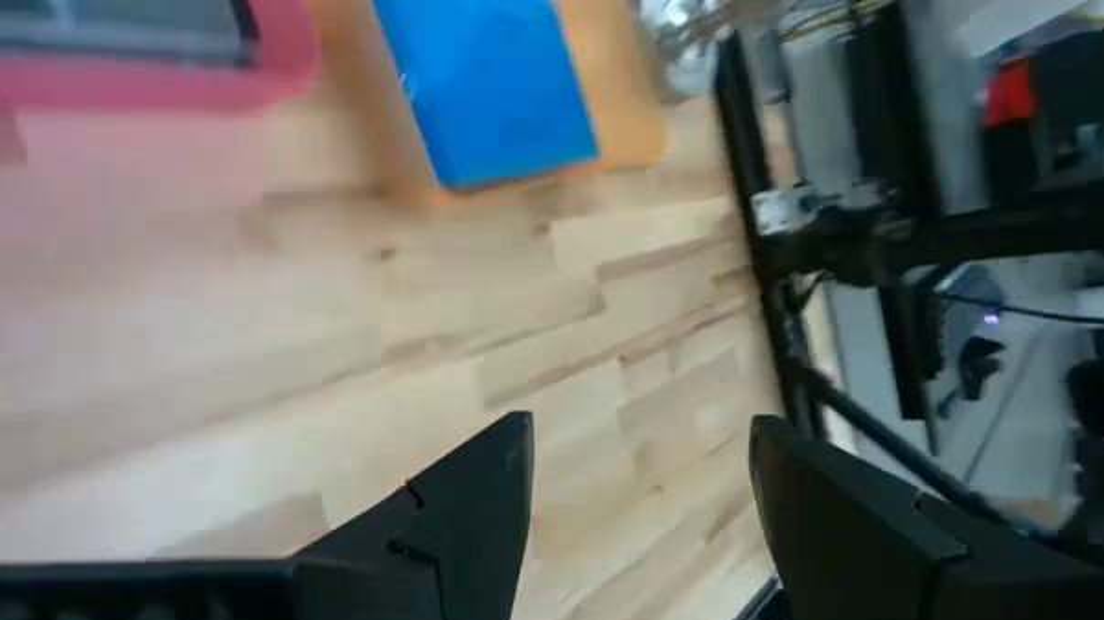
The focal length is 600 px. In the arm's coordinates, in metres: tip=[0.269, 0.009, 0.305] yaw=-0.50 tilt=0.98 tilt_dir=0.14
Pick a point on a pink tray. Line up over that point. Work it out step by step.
Pink tray: at (45, 81)
Going straight down, the gripper lands at: (163, 439)
Error right in the image ≈ -0.064 m
Error up in the image ≈ 0.165 m
Image right, in the arm's axes = (cos(yaw), sin(yaw)) = (cos(-0.50), sin(-0.50)) = (0.878, -0.479)
Image up, in the arm's axes = (-sin(yaw), cos(yaw)) = (0.479, 0.878)
Move = error right · image right + error up · image up = -0.064 · (0.878, -0.479) + 0.165 · (0.479, 0.878) = (0.023, 0.176) m
Target = tip + move = (0.269, 0.009) + (0.023, 0.176) = (0.292, 0.185) m
Distance to move = √(0.023² + 0.176²) = 0.177 m
Lined up already (within 0.02 m)? 0.177 ≥ 0.02, so no
